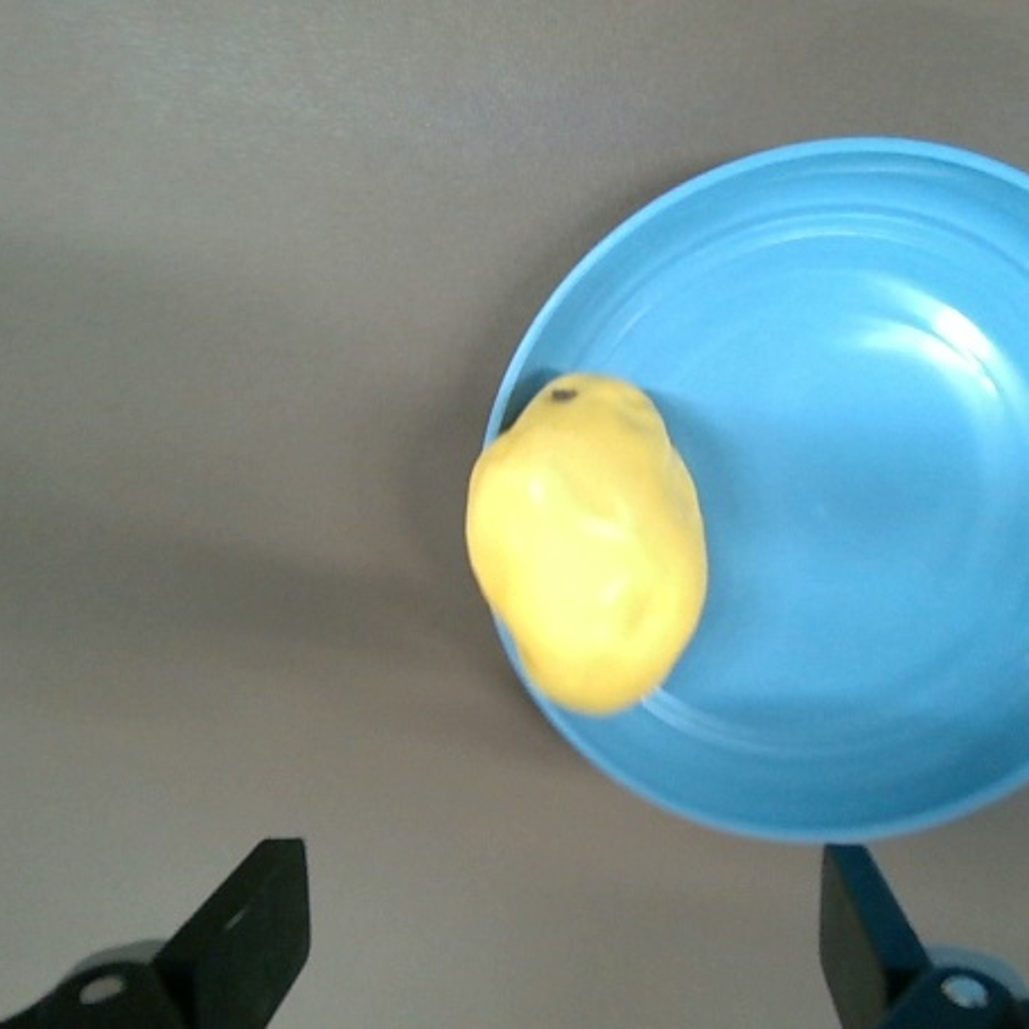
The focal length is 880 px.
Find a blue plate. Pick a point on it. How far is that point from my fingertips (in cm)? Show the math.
Where the fingertips would meet: pixel (573, 863), depth ≈ 16.4 cm
Blue plate: pixel (919, 377), depth ≈ 25.2 cm
Forward = object depth − fingertip depth = 25.2 − 16.4 = 8.8 cm
Right of the fingertips ≈ 9.4 cm
Down from the fingertips ≈ -10.8 cm
Distance = √(forward² + right² + down²) = √(8.8² + 9.4² + (-10.8)²) = 16.8 cm
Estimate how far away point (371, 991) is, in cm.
32.5
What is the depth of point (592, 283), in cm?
23.1
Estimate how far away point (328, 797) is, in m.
0.299
